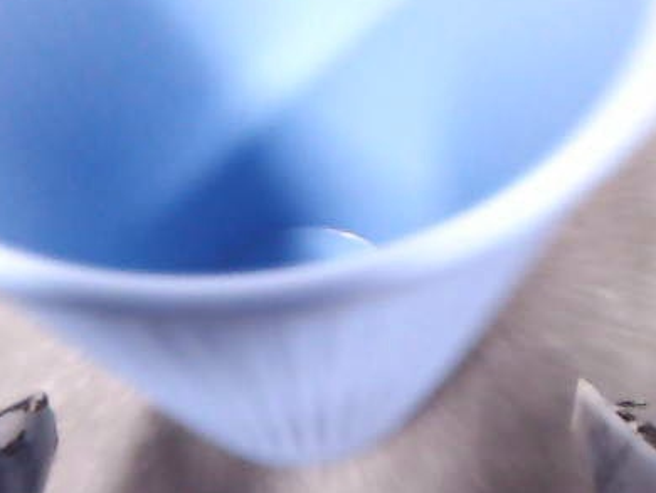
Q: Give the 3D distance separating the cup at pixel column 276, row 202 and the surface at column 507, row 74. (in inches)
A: ~2.7 in
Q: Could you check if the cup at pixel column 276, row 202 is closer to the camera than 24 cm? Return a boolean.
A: True
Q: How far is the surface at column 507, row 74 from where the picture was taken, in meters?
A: 0.108 m.
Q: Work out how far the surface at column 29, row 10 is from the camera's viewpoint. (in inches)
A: 3.8 in, roughly.
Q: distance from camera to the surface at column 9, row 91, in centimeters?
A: Roughly 9.4 cm from the viewpoint.
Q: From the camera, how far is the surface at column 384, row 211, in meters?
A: Depth: 0.160 m.
